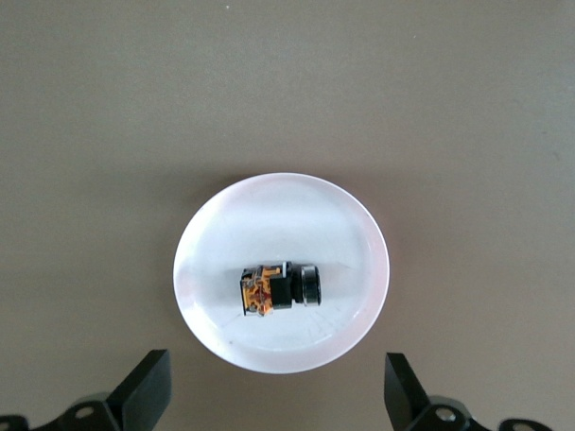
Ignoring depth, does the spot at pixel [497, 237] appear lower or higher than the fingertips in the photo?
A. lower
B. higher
B.
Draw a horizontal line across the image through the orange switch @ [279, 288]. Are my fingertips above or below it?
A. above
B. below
B.
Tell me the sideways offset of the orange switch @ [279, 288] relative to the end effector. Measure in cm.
0.9 cm to the left
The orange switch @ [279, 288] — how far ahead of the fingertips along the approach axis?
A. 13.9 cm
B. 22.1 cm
A.
